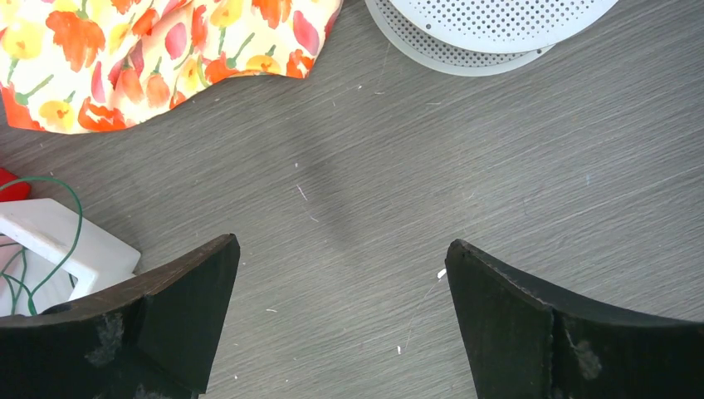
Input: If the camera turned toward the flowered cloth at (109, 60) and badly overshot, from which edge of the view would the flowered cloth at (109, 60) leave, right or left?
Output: right
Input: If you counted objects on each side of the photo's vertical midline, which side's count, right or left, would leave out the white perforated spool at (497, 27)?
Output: left
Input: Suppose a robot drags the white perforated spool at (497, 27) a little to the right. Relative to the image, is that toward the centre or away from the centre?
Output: away from the centre
